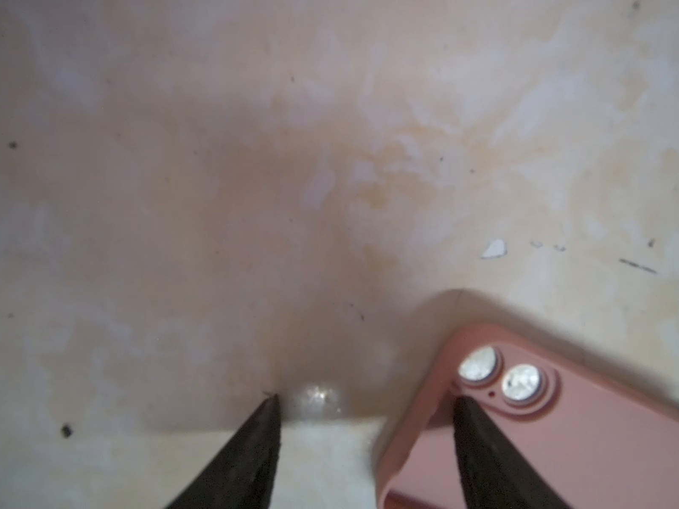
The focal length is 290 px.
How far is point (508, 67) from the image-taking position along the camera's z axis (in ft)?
0.248

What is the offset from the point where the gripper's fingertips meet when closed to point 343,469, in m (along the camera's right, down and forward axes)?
(-0.007, 0.022, 0.010)

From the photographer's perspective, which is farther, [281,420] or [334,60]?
[281,420]

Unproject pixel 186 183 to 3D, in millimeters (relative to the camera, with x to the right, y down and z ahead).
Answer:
(-44, -19, 89)

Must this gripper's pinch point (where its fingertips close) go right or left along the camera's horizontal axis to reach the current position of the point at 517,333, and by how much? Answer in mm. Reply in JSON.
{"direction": "right", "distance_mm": 51}

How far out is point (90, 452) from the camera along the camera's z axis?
4.29 inches

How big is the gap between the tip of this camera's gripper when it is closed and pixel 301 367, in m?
0.026

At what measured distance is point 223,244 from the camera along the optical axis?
91 millimetres

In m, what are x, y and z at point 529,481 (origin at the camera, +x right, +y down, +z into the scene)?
(0.041, 0.046, 0.058)

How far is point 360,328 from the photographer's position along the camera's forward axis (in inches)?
3.68

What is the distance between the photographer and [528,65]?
0.075 meters

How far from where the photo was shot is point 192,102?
3.31 inches

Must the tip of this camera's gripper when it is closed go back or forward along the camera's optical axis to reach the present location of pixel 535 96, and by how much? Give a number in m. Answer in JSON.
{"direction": "back", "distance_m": 0.018}

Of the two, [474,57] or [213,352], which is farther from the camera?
[213,352]

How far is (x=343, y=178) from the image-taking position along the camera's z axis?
3.34 inches

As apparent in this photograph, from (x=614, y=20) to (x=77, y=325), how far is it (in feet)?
0.591

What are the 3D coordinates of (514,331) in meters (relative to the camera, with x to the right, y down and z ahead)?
(0.059, 0.024, 0.090)

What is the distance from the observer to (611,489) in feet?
0.325

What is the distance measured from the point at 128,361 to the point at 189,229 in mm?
47

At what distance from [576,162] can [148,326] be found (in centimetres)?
14.1

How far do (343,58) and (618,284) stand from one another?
0.108 meters

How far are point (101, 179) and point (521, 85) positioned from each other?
0.123 m

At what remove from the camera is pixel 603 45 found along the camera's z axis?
0.072m

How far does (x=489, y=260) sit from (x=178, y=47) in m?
0.105
